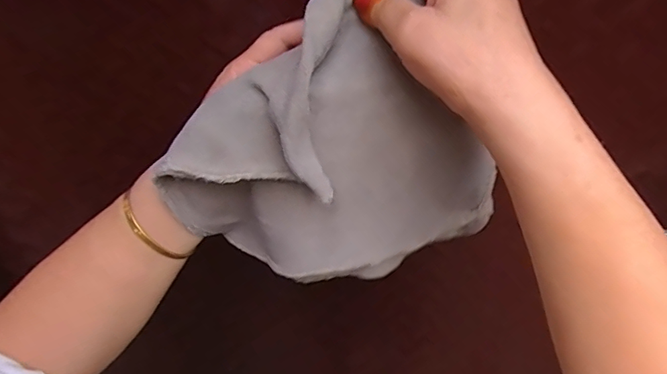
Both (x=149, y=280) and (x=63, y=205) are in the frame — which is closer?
(x=149, y=280)

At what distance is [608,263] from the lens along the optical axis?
206mm

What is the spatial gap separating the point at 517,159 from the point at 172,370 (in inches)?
24.84

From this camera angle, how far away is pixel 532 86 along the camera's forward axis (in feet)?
0.704

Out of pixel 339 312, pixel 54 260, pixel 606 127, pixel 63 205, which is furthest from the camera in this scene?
pixel 339 312

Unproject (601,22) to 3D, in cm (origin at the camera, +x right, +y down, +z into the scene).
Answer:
(22.5, -13.8, 38.6)

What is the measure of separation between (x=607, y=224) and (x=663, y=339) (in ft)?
0.172

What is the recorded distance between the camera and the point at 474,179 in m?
0.320

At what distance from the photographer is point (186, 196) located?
0.318m

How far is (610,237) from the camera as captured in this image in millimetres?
206

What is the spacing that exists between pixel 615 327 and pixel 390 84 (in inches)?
6.50

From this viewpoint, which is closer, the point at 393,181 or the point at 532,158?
the point at 532,158

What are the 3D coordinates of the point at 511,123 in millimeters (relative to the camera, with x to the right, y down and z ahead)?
(83, -29, 217)

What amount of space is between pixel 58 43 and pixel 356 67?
1.122 feet

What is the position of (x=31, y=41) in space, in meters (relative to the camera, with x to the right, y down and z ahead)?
(-0.287, -0.139, 0.465)

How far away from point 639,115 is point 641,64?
0.050 m

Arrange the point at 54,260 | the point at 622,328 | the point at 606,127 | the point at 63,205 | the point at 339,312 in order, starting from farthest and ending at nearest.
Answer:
the point at 339,312, the point at 63,205, the point at 606,127, the point at 54,260, the point at 622,328

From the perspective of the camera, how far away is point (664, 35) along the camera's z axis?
1.267 feet

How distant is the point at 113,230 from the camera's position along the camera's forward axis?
1.088 ft

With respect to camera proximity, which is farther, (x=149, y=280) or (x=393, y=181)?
(x=149, y=280)

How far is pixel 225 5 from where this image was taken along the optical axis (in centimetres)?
41.4

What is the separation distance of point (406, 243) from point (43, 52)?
39.7 cm

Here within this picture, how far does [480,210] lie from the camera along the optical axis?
0.348 metres
